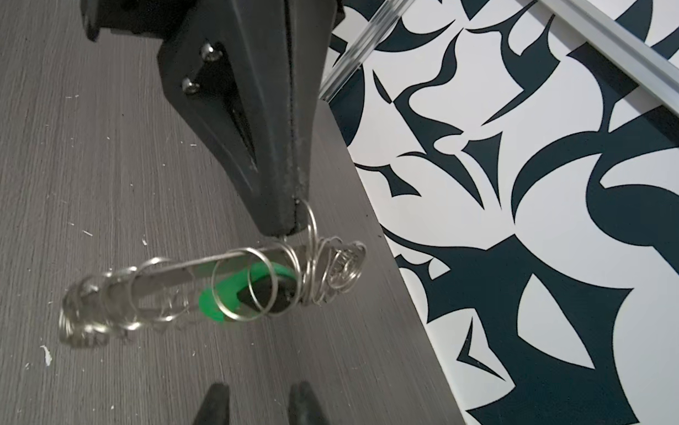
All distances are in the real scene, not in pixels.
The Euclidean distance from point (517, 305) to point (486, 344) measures 71 millimeters.
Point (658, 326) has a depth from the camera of 509 millimeters.
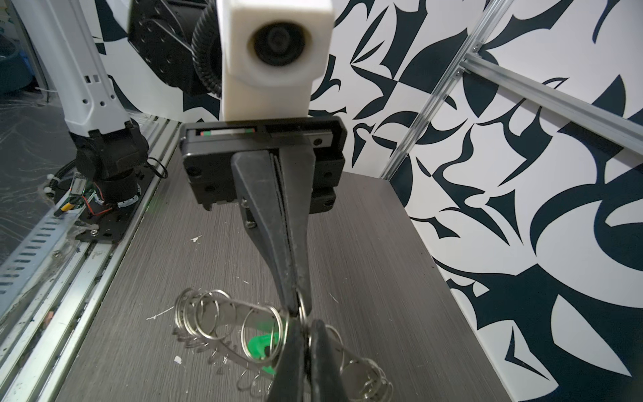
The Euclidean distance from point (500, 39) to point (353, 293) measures 694 millimeters.
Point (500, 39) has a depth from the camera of 568 millimeters.
